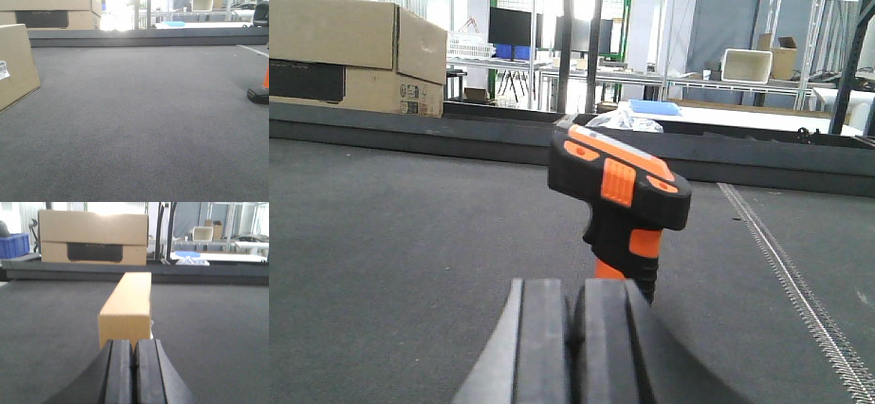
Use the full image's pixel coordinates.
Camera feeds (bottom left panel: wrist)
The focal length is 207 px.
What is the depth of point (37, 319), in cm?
55.5
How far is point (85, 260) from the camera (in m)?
0.936
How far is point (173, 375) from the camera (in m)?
0.092
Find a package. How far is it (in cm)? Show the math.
Pixel: (125, 309)
Endpoints: (100, 310), (150, 310)
Size in the image = 150 - 100 = 50 px
Actual size: about 5.5 cm
Distance from the camera = focal length * actual size / size in the image = 207 * 5.5 / 50 = 22.8 cm
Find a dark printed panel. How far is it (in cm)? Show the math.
Pixel: (95, 252)
Endpoints: (67, 251), (122, 253)
Size in the image = sqrt((122 - 67)^2 + (253 - 251)^2) = 55 px
Actual size: about 24.5 cm
Distance from the camera = focal length * actual size / size in the image = 207 * 24.5 / 55 = 92.2 cm
